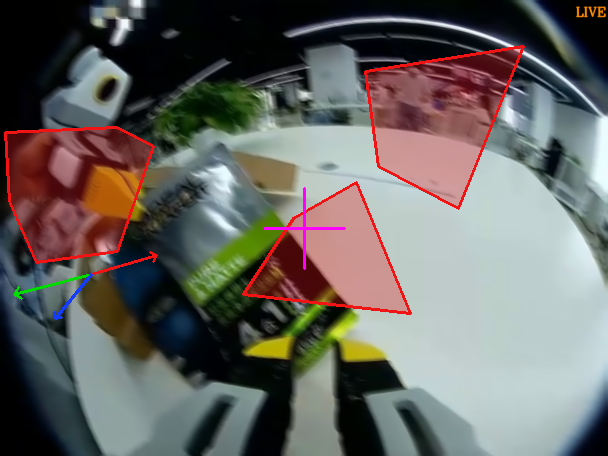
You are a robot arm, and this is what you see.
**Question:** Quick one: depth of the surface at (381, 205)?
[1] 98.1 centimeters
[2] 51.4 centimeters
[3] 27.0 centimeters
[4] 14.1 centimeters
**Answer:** [3] 27.0 centimeters

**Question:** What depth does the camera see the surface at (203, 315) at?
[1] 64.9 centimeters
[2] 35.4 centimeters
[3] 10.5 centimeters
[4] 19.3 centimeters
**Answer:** [3] 10.5 centimeters

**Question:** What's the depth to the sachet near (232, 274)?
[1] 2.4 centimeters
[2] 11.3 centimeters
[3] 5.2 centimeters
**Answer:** [2] 11.3 centimeters

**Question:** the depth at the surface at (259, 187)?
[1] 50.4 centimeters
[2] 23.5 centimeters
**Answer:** [2] 23.5 centimeters

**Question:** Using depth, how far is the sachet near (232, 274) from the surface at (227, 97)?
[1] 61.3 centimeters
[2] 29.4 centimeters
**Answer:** [1] 61.3 centimeters

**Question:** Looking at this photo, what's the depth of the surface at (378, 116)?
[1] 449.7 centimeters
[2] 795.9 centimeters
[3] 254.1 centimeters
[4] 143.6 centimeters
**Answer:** [3] 254.1 centimeters

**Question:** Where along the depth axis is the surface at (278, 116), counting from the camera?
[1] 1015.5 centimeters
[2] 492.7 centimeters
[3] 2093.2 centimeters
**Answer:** [2] 492.7 centimeters

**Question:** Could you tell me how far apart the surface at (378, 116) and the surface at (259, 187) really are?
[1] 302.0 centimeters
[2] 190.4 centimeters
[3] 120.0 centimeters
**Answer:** [1] 302.0 centimeters

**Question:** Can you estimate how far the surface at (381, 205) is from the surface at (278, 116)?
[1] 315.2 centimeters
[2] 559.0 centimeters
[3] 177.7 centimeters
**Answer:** [2] 559.0 centimeters

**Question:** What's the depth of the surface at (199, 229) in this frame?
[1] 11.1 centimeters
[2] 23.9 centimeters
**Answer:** [1] 11.1 centimeters

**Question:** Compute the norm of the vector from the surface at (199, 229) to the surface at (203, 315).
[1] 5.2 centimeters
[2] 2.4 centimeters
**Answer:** [1] 5.2 centimeters

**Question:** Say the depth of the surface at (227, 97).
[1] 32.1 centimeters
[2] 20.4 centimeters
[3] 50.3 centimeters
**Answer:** [3] 50.3 centimeters

